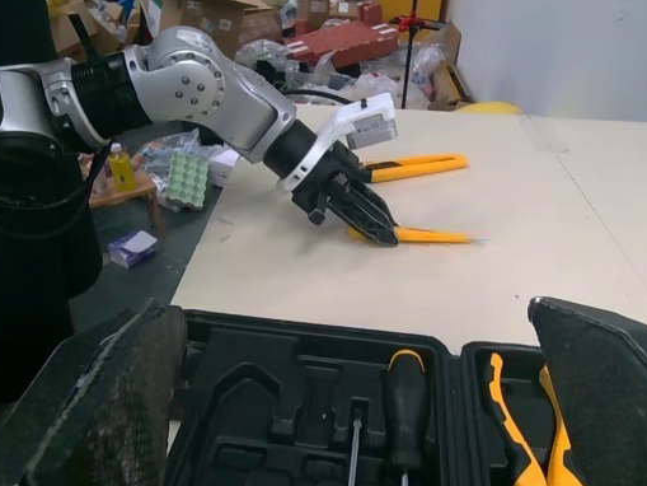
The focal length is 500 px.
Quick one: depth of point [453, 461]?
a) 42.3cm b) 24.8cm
b)

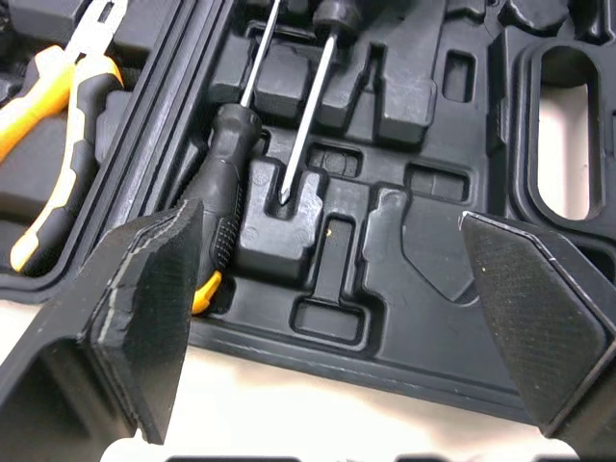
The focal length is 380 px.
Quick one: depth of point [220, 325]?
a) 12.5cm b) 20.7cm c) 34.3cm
a)

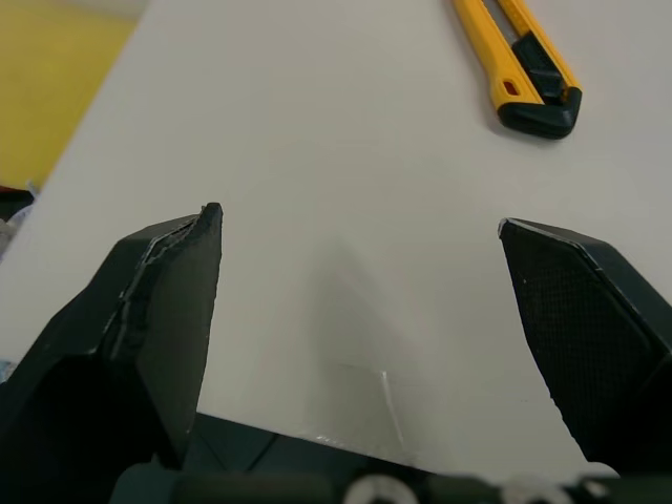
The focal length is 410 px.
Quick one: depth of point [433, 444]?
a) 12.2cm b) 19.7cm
a)

